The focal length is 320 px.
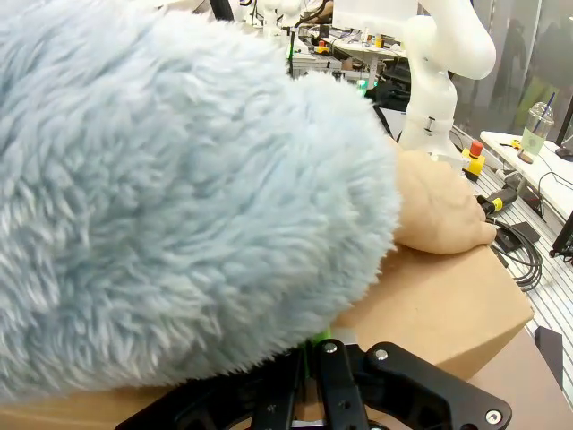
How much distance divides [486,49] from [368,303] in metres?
0.571

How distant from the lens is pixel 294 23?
1987 mm

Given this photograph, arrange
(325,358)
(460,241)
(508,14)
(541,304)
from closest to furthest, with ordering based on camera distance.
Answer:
(325,358) < (460,241) < (541,304) < (508,14)

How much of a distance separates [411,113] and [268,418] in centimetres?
72.4

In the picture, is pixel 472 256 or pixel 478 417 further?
pixel 472 256

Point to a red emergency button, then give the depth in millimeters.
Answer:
(474, 152), 775 millimeters

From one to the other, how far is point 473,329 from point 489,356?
5.4 centimetres

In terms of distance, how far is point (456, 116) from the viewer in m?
3.276

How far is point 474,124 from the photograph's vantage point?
118.45 inches

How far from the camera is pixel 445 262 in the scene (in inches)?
7.95

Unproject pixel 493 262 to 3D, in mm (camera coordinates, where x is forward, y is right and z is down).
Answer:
(203, 154, 33)

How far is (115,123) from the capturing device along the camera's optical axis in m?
0.056

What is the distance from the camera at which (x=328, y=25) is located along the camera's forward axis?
7.142 ft

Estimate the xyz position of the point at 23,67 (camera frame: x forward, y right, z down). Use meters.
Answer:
(0.052, -0.062, -0.036)

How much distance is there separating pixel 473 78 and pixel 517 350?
511 mm

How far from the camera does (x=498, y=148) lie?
84.9 centimetres

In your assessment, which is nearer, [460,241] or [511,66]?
[460,241]

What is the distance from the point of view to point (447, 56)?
0.530 metres
